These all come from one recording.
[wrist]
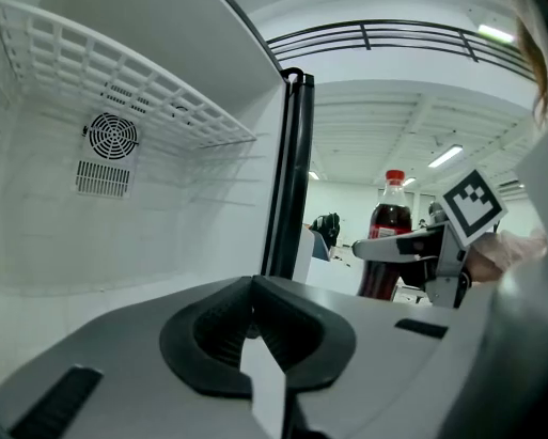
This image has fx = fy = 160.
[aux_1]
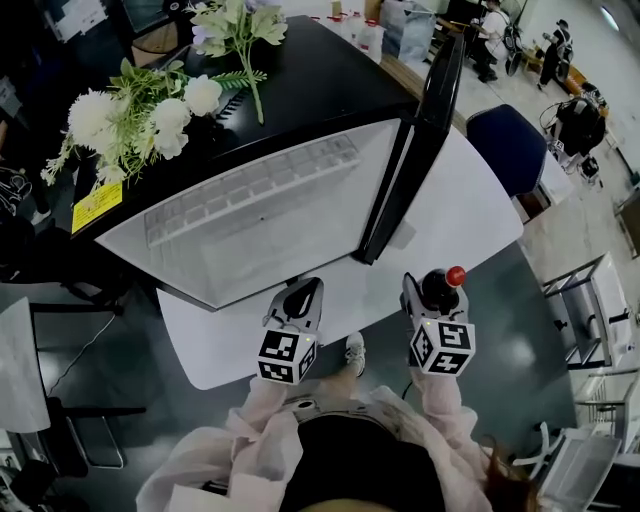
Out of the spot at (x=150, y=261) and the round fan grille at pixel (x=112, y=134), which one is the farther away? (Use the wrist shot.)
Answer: The spot at (x=150, y=261), it's more distant.
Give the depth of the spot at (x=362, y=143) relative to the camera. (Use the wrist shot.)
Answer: 309.3 cm.
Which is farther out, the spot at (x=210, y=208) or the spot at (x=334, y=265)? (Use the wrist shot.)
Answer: I'd go with the spot at (x=334, y=265).
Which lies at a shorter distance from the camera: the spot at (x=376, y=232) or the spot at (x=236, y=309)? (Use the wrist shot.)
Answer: The spot at (x=236, y=309), I think.
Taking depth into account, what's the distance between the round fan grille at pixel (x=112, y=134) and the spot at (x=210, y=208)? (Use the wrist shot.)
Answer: I get 21.7 cm.
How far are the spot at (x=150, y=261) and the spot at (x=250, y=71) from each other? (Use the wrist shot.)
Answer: About 40.1 cm.
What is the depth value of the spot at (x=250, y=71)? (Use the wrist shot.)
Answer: The camera is 19.6 cm from the spot at (x=250, y=71).
